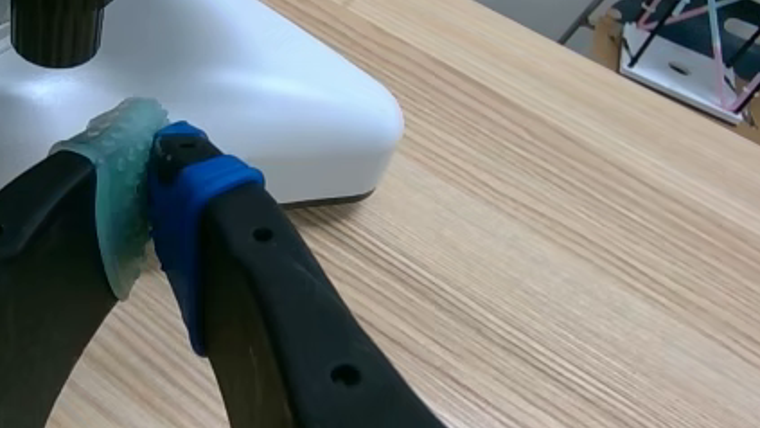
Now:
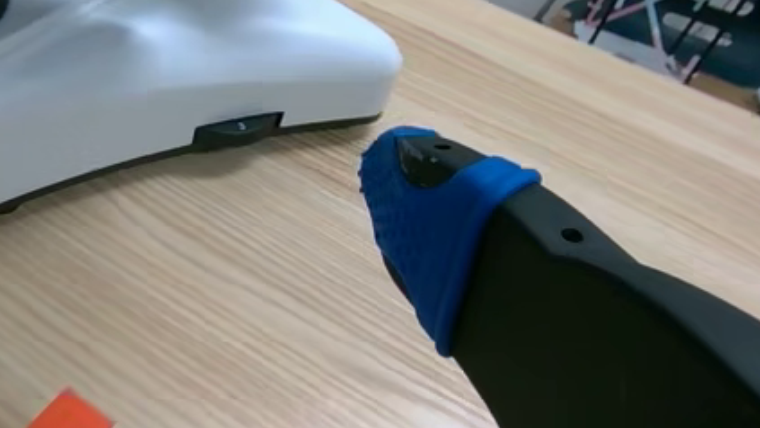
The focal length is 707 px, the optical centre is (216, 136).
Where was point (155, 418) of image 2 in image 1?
out of view
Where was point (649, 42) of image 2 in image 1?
[708, 52]
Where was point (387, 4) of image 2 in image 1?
[401, 27]
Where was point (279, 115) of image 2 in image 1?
hidden
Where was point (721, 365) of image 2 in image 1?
on the gripper
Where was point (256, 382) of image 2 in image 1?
out of view
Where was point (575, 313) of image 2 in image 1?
on the gripper
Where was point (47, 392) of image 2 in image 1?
out of view
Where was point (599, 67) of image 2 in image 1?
[657, 118]
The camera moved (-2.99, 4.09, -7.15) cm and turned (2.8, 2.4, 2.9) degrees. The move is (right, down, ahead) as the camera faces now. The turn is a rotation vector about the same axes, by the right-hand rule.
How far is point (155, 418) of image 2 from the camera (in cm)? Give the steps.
In image 1: out of view, so can't triangulate
Depth by eye ≈ 21.6 cm
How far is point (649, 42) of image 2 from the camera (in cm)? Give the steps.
In image 1: (708, 52)
Lens distortion: too large to triangulate
Depth by eye ≈ 99.7 cm
